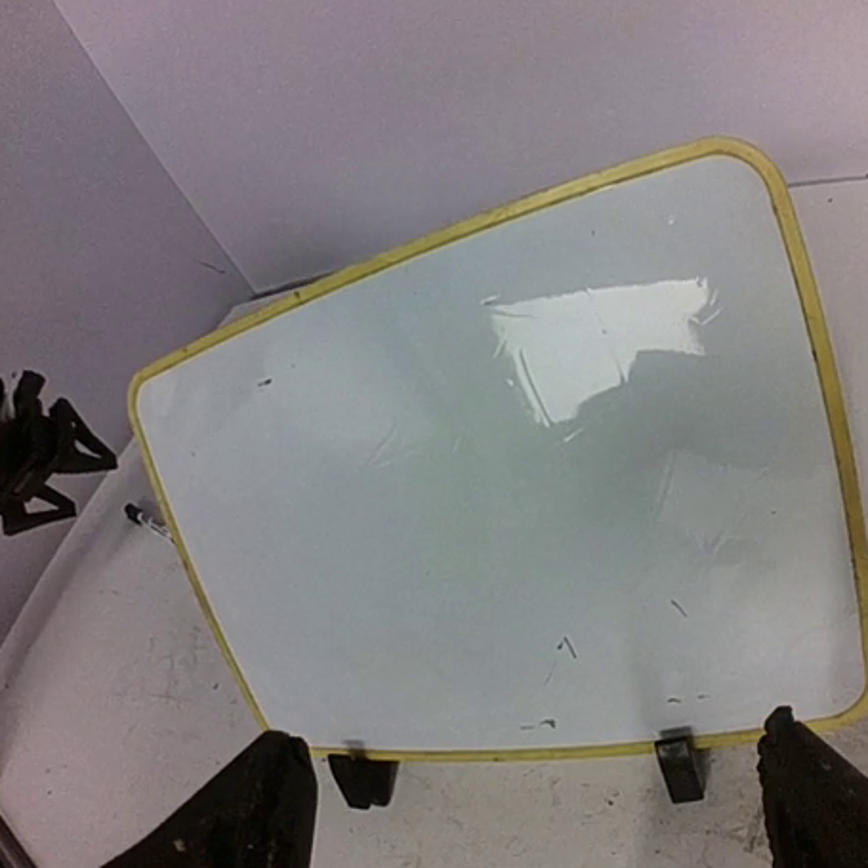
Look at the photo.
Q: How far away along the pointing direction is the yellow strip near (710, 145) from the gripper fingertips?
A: Approx. 137 millimeters.
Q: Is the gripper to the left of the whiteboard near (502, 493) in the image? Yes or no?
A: no
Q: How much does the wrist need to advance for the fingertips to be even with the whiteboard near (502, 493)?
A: Something like 134 millimeters.
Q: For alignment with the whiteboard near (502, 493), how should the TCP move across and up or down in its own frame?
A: The gripper should go 11 millimeters left and 30 millimeters down.
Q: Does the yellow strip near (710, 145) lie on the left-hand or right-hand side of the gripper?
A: The yellow strip near (710, 145)? right.
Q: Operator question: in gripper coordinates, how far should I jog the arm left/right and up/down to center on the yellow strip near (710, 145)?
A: You'd move 52 millimeters right and 87 millimeters up.
